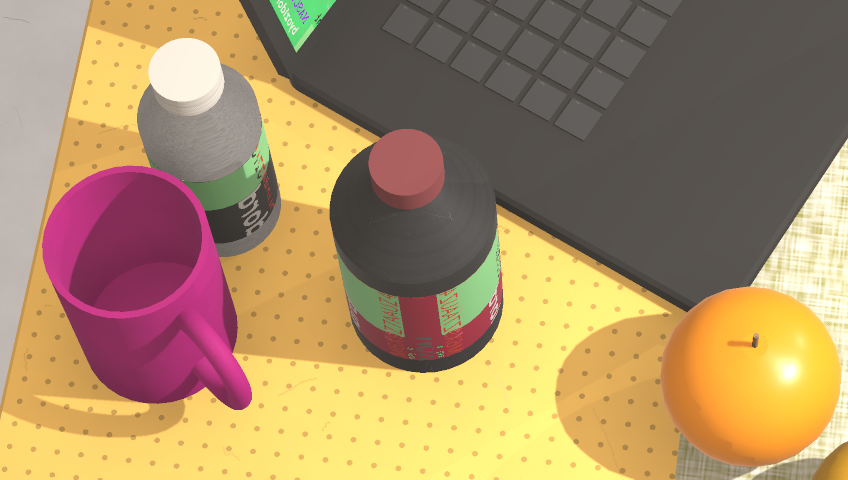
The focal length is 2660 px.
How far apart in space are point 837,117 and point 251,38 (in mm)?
277

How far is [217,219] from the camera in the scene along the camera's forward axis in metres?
1.175

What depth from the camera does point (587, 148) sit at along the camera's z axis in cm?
121.0

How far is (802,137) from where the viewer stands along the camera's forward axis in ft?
3.957

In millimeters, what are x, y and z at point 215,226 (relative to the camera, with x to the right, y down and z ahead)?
(-92, -6, 1182)

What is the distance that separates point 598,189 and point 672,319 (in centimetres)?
6.8

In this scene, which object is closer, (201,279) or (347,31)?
(201,279)

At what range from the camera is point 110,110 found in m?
1.247

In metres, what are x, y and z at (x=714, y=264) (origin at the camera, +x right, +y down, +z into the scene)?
(0.129, 0.011, 1.183)

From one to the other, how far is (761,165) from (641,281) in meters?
0.078

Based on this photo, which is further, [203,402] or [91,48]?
[91,48]

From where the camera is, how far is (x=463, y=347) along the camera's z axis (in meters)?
1.168

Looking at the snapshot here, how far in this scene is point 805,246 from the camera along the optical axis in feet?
3.926

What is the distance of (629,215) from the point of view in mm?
1195

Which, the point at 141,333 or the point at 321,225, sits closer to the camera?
the point at 141,333

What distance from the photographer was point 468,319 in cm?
114.5

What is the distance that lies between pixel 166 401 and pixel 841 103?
33.4 cm
